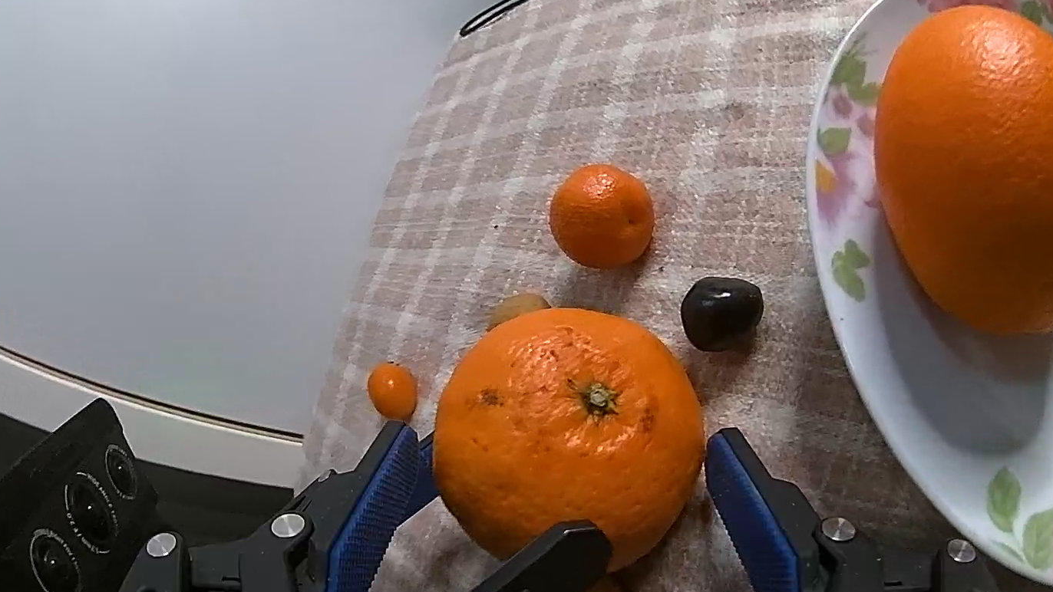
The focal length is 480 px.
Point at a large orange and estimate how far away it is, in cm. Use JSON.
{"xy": [568, 414], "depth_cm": 10.3}
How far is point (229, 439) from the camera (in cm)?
27.7
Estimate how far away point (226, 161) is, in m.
0.260
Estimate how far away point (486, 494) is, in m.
0.102
